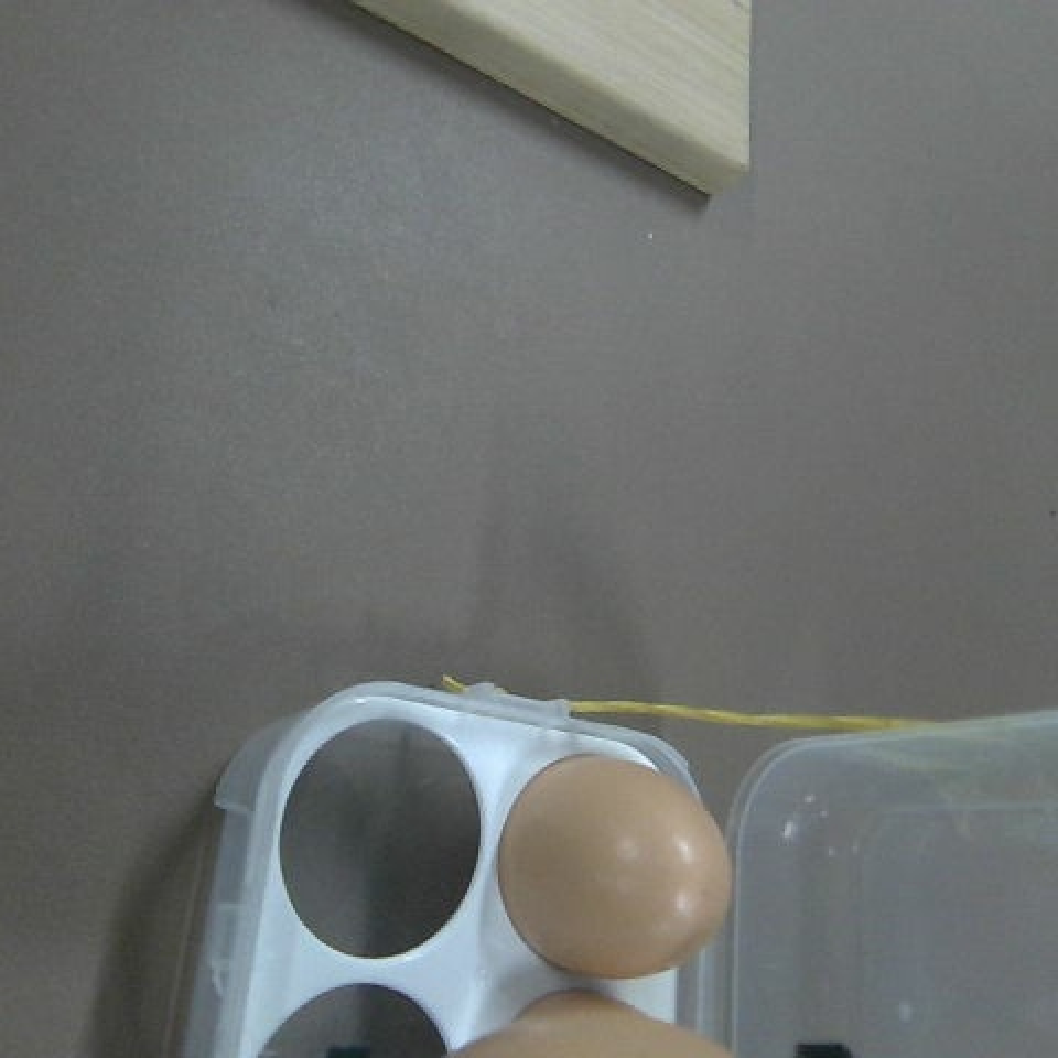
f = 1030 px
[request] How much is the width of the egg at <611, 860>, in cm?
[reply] 4.4
